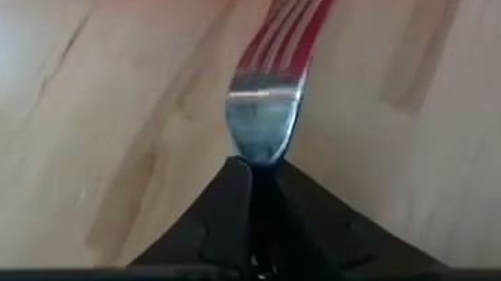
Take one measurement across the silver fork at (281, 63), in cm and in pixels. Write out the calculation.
Actual size ~ 1.8 cm
Edges: (245, 50), (307, 72)
Apparent size = sqrt((307 - 245)**2 + (72 - 50)**2) = 66 px
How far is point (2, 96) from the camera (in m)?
0.14
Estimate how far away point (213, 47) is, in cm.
12.5
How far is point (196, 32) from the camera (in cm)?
12.7
